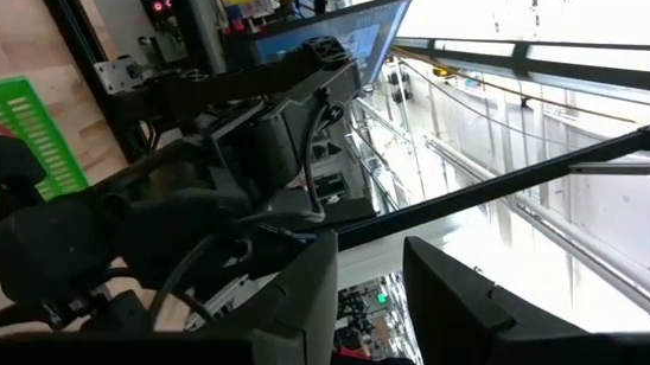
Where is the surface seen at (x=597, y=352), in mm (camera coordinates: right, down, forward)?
(27, 17, 36)

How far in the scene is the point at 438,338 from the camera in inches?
3.10

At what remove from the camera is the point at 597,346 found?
0.118 ft

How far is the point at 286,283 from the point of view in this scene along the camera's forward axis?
76mm

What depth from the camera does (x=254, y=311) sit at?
0.216 feet

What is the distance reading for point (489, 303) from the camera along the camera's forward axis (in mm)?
66

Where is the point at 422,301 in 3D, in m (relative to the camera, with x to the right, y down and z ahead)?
(0.022, 0.027, 0.087)

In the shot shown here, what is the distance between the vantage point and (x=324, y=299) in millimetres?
76

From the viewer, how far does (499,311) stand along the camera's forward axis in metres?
0.063

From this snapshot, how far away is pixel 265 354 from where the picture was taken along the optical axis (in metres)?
0.039

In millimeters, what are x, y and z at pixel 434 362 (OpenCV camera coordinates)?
(24, 39, 82)

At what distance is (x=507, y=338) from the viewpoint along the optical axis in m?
0.055
